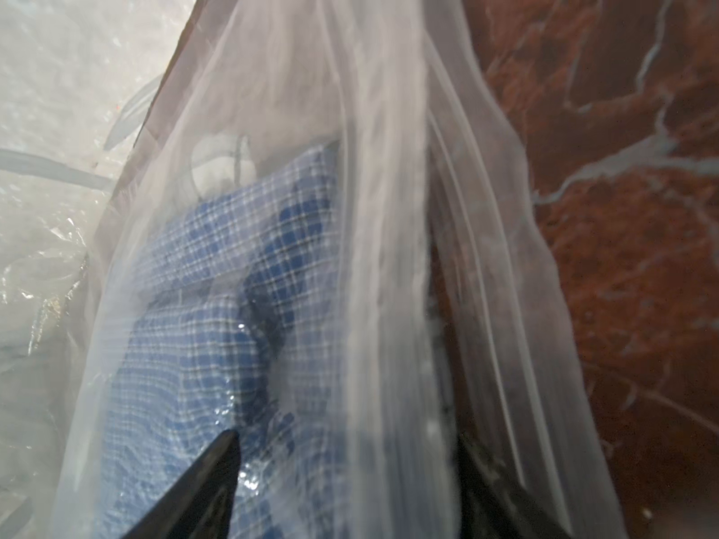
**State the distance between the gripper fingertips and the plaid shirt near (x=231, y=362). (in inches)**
1.8 inches away.

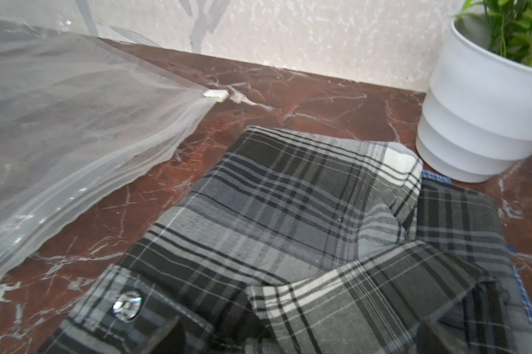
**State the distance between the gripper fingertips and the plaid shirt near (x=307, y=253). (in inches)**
2.3 inches away.

